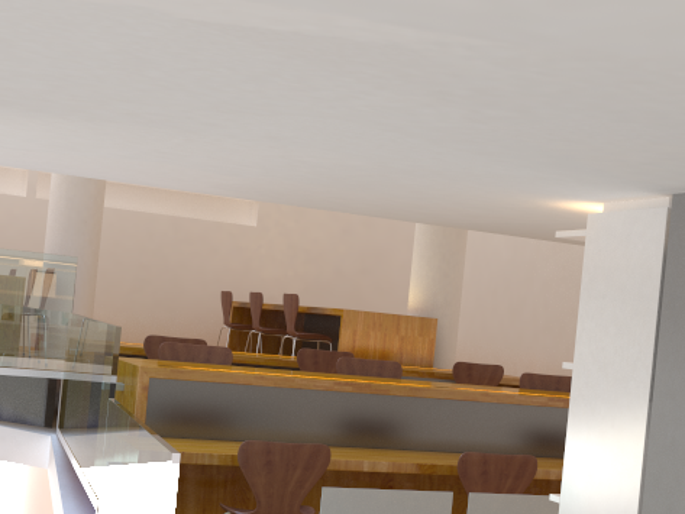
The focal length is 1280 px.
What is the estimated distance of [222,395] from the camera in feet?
19.5

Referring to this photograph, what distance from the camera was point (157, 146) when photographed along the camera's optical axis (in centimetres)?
296

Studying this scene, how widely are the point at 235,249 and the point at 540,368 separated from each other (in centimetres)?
333

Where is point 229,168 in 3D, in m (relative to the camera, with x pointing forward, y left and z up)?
(3.24, 0.27, 0.22)

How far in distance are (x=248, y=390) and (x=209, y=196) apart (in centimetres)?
732

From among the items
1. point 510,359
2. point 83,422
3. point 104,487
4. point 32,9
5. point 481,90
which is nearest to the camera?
point 32,9

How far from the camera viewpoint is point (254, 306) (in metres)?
10.9

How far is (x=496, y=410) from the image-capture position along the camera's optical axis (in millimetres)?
6419

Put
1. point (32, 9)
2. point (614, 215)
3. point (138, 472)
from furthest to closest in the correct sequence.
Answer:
point (138, 472)
point (614, 215)
point (32, 9)

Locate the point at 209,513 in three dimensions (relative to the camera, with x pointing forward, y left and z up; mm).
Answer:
(5875, 603, -1166)

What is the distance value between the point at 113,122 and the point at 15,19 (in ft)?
2.91

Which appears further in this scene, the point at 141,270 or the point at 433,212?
the point at 141,270

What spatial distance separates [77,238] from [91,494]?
4841 millimetres

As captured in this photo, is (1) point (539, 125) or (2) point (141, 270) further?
(2) point (141, 270)

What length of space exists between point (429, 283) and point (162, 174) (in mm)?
6798

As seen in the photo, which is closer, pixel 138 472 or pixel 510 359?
pixel 138 472

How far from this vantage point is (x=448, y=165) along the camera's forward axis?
2716 mm

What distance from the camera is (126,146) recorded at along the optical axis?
9.91 feet

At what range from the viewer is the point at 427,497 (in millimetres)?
4198

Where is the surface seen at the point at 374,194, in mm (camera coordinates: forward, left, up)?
(3489, -88, 167)

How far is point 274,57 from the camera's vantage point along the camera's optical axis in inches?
70.3

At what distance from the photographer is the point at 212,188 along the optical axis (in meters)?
3.83

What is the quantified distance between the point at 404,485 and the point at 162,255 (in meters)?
6.97
